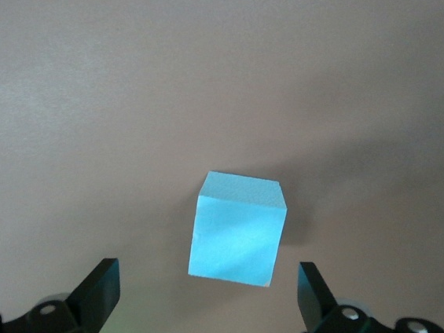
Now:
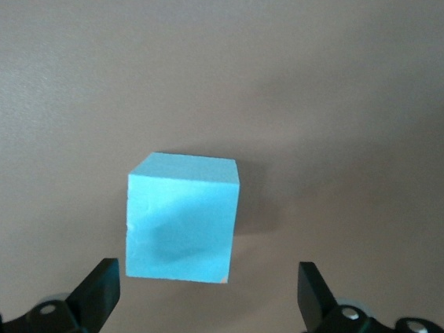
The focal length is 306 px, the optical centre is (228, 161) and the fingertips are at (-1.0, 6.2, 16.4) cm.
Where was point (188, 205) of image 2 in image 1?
[243, 223]
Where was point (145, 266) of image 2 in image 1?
[204, 268]
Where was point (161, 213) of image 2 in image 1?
[221, 227]
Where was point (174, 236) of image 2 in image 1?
[229, 246]
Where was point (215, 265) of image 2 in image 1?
[261, 272]
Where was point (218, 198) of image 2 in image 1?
[267, 219]
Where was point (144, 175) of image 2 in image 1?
[210, 196]
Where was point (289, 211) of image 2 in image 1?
[327, 222]
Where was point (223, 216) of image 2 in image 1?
[271, 233]
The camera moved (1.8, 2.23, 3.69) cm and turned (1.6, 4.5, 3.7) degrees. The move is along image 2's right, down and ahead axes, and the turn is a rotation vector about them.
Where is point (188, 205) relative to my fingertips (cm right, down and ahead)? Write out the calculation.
In image 1: (243, 223)
Lens distortion: small
Corrected for the turn = (243, 223) rotated by (-1.6, -4.5, -3.7) degrees = (223, 232)
Disparity in x = 223 - 188 = 35 px
Pixels from centre = 223 - 228 = -5 px
Depth = (focal length · move right - pixels from centre · move ahead) / disparity = (306 · 1.8 - (-5) · 3.69) / 35 = (550.8 - (-18.45)) / 35 = 569.25 / 35 = 16.3 cm
Right of the camera = (x - centre x) · depth / focal length = (188 - 228) · 16.3 / 306 = -2.1 cm
Down from the camera = (y - centre y) · depth / focal length = (205 - 161) · 16.3 / 306 = 2.3 cm
From the fingertips = (right, down, depth) - fingertips = (-2.1, 2.3, 16.3) - (-1.0, 6.2, 16.4) = (-1.1, -3.9, -0.1) cm
If I closed now, would that point be between the fingertips? no
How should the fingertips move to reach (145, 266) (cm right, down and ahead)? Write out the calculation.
In image 1: (204, 268)
Lens distortion: small
Corrected for the turn = (204, 268) rotated by (-1.6, -4.5, -3.7) degrees = (187, 281)
Disparity in x = 187 - 145 = 42 px
Pixels from centre = 187 - 228 = -41 px
Depth = (focal length · move right - pixels from centre · move ahead) / disparity = (306 · 1.8 - (-41) · 3.69) / 42 = (550.8 - (-151.29)) / 42 = 702.09 / 42 = 16.7 cm
Right of the camera = (x - centre x) · depth / focal length = (145 - 228) · 16.7 / 306 = -4.5 cm
Down from the camera = (y - centre y) · depth / focal length = (266 - 161) · 16.7 / 306 = 5.7 cm
From the fingertips = (right, down, depth) - fingertips = (-4.5, 5.7, 16.7) - (-1.0, 6.2, 16.4) = (-3.5, -0.5, 0.3) cm
If I closed now, would that point be between the fingertips? maybe
